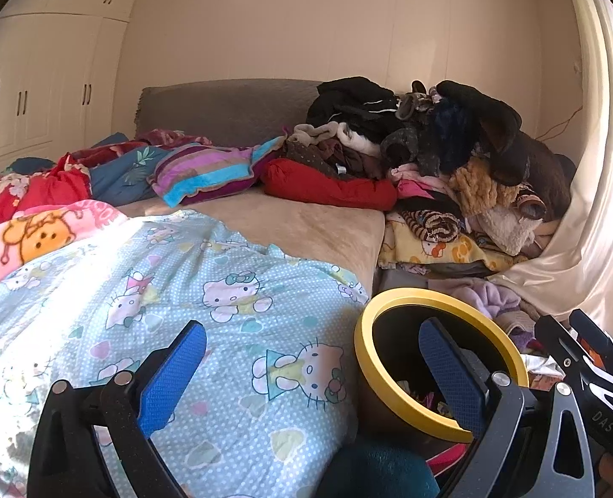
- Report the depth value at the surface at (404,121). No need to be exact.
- 95 centimetres
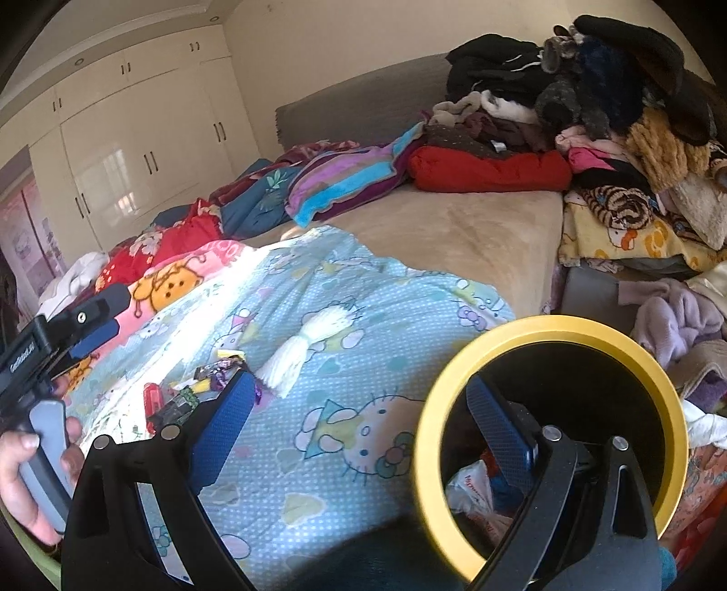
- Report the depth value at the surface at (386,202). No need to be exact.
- 80 centimetres
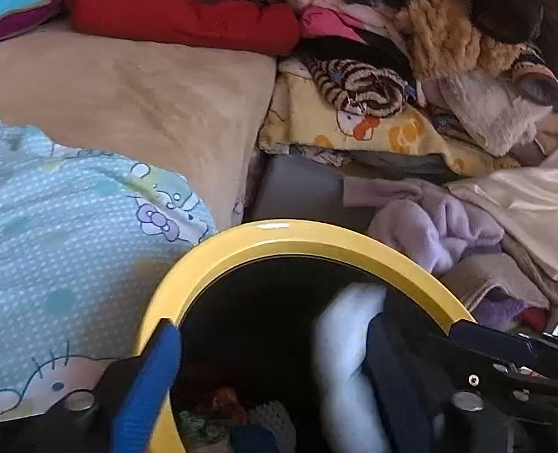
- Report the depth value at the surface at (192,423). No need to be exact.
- 32 centimetres
